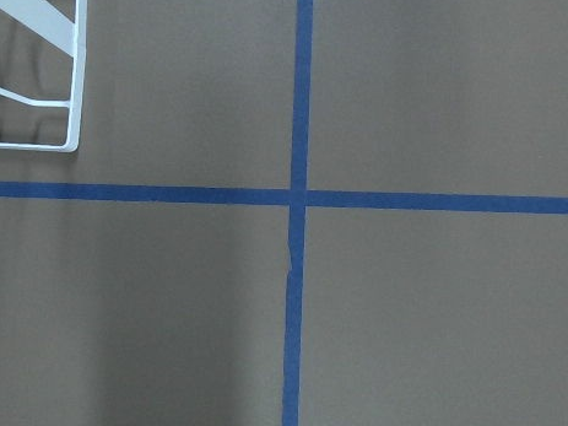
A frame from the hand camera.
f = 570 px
Q1. If I'm looking through this camera, how far away is pixel x=145, y=60 (millimeters)?
A1. 348 mm

Q2. How far into the scene is pixel x=90, y=425, counting from the camera (millimeters)?
A2. 346 mm

Q3. Distance, pixel x=529, y=85 to pixel x=145, y=60 (millimeters)?
A3. 234 mm

Q4. Tell me the distance from the viewpoint to pixel x=194, y=211. Measure in millimeters.
A4. 346 mm

Q5. How far is pixel x=243, y=416 from where the picture was taken (millimeters)?
A5. 343 mm

